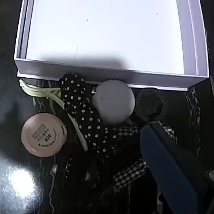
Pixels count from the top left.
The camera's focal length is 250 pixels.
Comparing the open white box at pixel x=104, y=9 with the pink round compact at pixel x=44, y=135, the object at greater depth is the open white box.
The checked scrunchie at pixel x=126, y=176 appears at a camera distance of 28.8 cm.
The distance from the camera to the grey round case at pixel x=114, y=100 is 28.0 cm.
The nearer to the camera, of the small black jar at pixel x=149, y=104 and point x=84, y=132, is point x=84, y=132.
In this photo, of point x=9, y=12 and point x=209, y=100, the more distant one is point x=209, y=100.
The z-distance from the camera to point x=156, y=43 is 34.4 cm.
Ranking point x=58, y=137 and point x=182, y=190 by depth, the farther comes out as point x=58, y=137.
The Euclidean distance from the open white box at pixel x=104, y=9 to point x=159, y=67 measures 11.4 cm.
